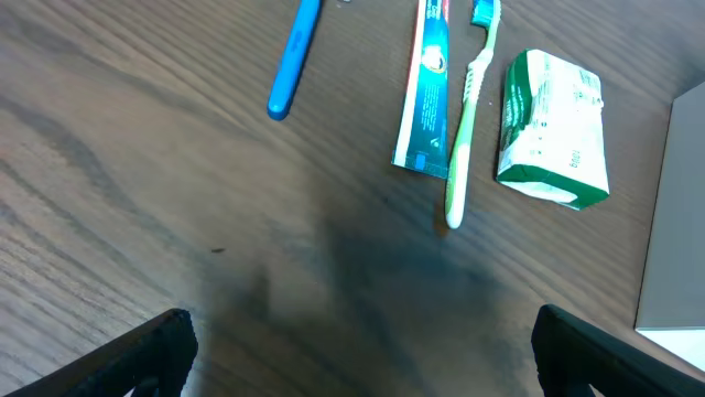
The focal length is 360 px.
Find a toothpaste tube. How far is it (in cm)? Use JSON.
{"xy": [422, 142], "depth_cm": 20.0}
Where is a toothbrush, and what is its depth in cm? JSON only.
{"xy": [456, 181], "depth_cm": 19.4}
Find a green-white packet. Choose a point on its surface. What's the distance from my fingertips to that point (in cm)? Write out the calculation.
Where the fingertips would meet: pixel (351, 325), depth: about 9.5 cm
Green-white packet: pixel (552, 167), depth: about 18.4 cm
Forward = object depth - fingertip depth = 18.4 - 9.5 = 8.9 cm
Right of the fingertips: about 10.3 cm
Down from the fingertips: about -5.0 cm
Distance = sqrt(forward^2 + right^2 + down^2) = sqrt(8.9^2 + 10.3^2 + (-5.0)^2) = 14.5 cm
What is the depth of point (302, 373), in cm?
15.6
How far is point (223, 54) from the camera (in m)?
0.20
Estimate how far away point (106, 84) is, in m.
0.18
